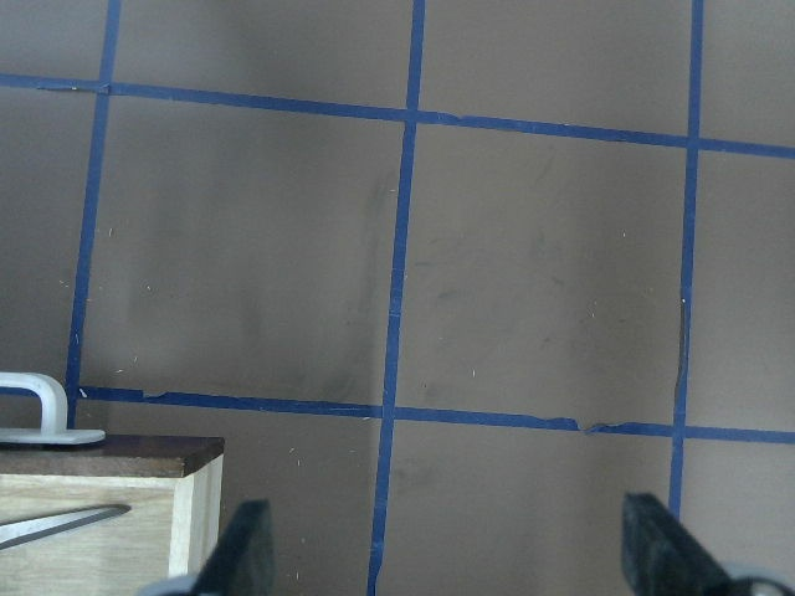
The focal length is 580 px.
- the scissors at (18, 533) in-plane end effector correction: 23 cm to the left, 9 cm down
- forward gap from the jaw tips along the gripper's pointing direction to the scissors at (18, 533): 15 cm
